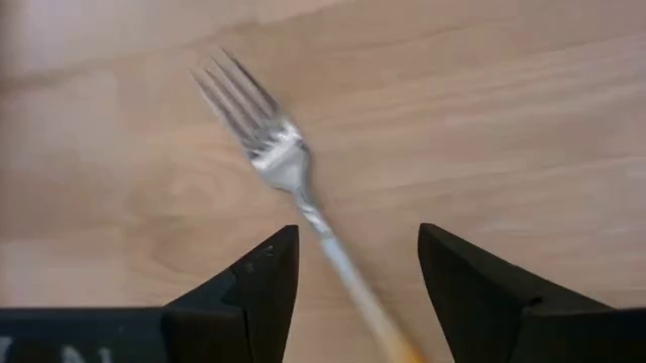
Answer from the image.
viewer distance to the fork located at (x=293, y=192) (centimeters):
15.5
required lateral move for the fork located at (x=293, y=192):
left
